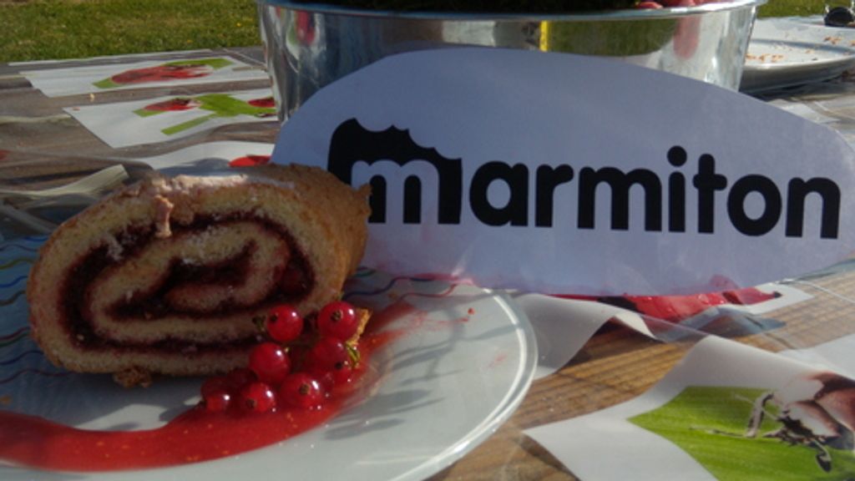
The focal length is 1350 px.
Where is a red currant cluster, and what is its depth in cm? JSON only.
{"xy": [290, 362], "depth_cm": 32.7}
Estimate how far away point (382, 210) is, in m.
0.376
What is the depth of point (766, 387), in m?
0.311
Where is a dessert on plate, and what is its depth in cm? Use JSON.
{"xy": [191, 268], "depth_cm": 34.5}
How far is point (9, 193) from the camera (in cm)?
45.7
